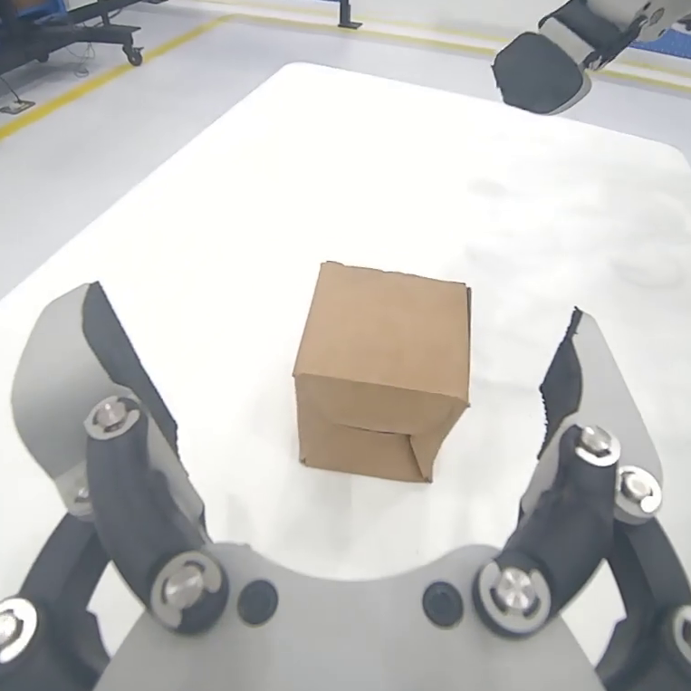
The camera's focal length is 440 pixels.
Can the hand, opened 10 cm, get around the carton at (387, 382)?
Yes
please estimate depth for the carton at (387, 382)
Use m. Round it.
It's about 0.19 m away.
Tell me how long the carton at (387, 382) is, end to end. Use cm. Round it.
around 11 cm
